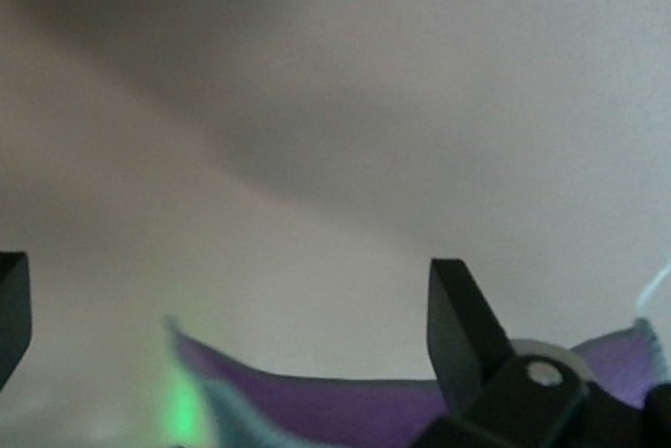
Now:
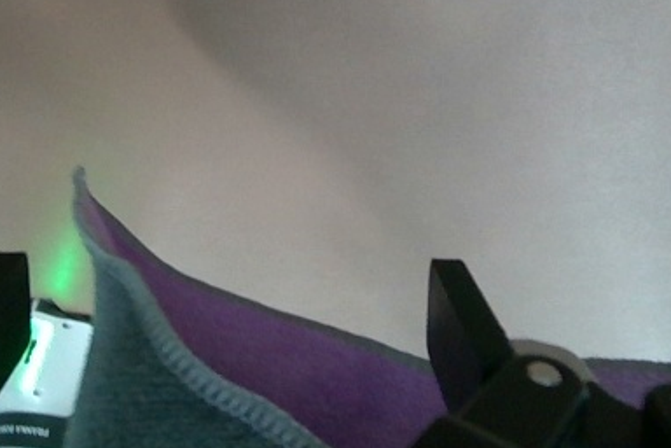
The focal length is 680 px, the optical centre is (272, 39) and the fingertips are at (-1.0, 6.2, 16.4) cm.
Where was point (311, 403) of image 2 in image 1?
[397, 446]
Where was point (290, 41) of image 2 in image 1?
[308, 149]
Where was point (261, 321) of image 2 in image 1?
[348, 392]
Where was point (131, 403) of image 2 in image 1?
out of view
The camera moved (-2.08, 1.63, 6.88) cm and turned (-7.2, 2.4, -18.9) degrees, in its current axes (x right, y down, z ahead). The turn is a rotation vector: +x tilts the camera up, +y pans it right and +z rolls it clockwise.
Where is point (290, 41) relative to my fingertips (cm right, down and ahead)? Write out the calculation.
Match in image 1: (308, 149)
Lens distortion: small
Without the rotation = (308, 149) rotated by (7.2, -2.4, 18.9) degrees = (256, 65)
Disparity in x = 256 - 290 = -34 px
Pixels from centre = 256 - 272 = -16 px
Depth = (focal length * move right - pixels from centre * move ahead) / disparity = (680 * (-2.08) - (-16) * 6.88) / (-34) = (-1414.4 - (-110.08)) / (-34) = -1304.32 / (-34) = 38.4 cm
Right of the camera = (x - centre x) * depth / focal length = (290 - 272) * 38.4 / 680 = 1.0 cm
Down from the camera = (y - centre y) * depth / focal length = (41 - 39) * 38.4 / 680 = 0.1 cm
Offset = (right, down, depth) - fingertips = (1.0, 0.1, 38.4) - (-1.0, 6.2, 16.4) = (2.0, -6.1, 22.0) cm
Would closing now pinch that exact spot? no
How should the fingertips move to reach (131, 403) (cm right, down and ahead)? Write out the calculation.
Match in image 1: out of view, so can't triangulate
Estimated depth: about 14.9 cm
Right of the camera = (x - centre x) * depth / focal length = (131 - 272) * 14.9 / 680 = -3.1 cm
Down from the camera = (y - centre y) * depth / focal length = (403 - 39) * 14.9 / 680 = 8.0 cm
Offset = (right, down, depth) - fingertips = (-3.1, 8.0, 14.9) - (-1.0, 6.2, 16.4) = (-2.1, 1.8, -1.5) cm
Would closing now pinch that exact spot? maybe
